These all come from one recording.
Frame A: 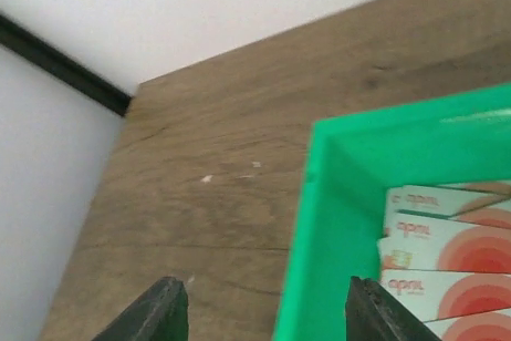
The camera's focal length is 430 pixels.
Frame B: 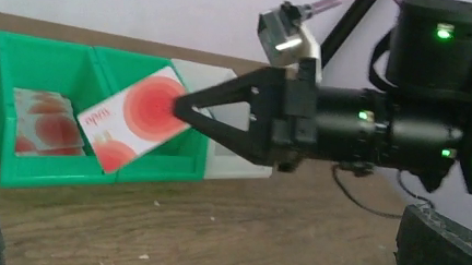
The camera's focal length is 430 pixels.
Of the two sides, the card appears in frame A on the right.
